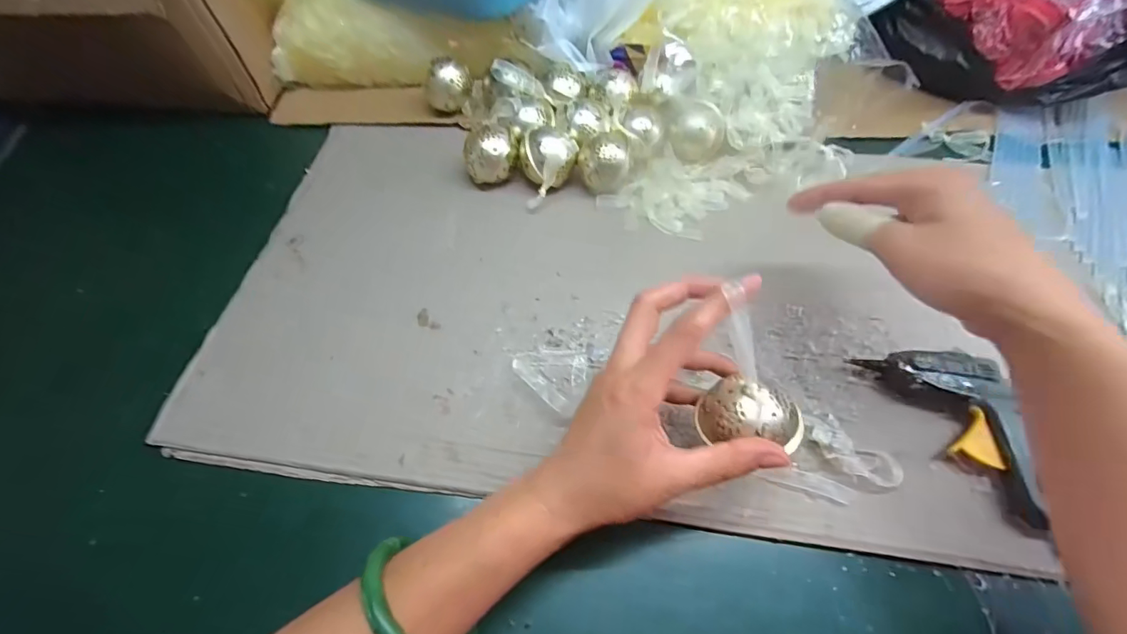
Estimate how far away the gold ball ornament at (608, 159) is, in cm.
46.9
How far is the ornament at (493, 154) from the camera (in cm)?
47.5
